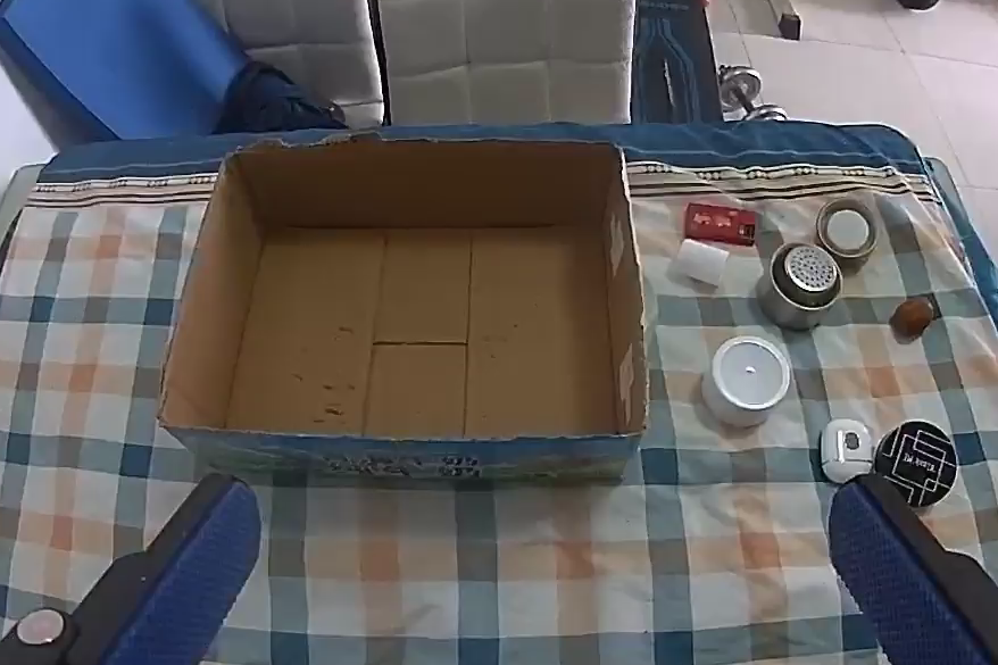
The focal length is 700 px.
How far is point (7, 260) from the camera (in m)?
0.600
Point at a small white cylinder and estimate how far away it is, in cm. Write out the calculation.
Position in the image: (748, 376)
Opposite edges: (716, 349), (774, 407)
Size in the image = sqrt((774 - 716)**2 + (407 - 349)**2) = 82 px
Physical size ~ 6.6 cm
Depth = focal length * physical size / size in the image = 700 * 6.6 / 82 = 56.3 cm
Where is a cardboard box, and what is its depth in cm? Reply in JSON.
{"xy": [388, 305], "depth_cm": 59.7}
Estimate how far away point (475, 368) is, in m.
0.567
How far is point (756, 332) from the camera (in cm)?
59.5
